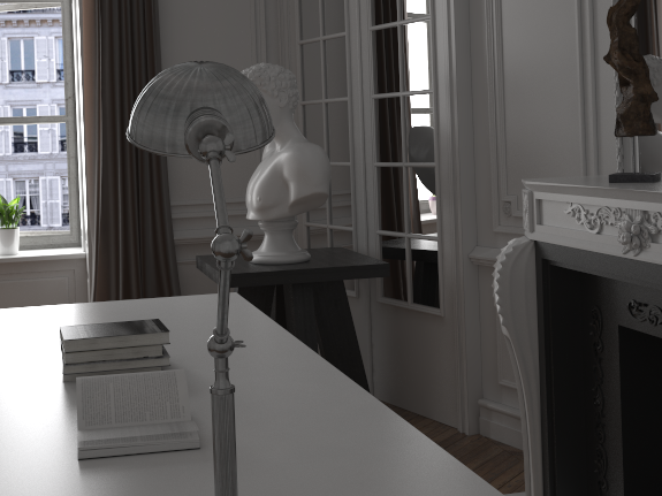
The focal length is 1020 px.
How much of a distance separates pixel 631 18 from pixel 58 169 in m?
6.37

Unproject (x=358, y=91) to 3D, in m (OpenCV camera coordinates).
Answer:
(0.14, -0.78, 5.06)

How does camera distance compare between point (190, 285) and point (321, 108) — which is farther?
point (190, 285)

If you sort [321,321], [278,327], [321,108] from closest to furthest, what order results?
1. [278,327]
2. [321,321]
3. [321,108]

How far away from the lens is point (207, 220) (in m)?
5.76

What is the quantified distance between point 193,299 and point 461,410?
4.87 feet

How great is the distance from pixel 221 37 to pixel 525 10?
2121 millimetres

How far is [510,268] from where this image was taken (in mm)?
3552

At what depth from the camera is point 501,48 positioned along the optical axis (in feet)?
13.9

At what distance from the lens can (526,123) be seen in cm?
416

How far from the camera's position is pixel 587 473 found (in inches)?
141

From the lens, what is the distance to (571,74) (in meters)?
3.93

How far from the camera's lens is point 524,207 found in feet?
12.0

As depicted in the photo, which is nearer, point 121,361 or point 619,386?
point 121,361

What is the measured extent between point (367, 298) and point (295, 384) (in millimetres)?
2770

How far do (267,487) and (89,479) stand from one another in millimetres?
315

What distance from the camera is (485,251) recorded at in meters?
4.43

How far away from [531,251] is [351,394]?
1.42 m

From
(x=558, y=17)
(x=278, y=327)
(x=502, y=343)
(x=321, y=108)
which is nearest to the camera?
(x=278, y=327)

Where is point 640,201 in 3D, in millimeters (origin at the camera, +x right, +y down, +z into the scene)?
(865, -132, 2910)

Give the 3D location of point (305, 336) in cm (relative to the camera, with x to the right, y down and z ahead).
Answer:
(-11, 39, 456)

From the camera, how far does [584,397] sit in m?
3.57

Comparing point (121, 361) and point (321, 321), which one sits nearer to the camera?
point (121, 361)
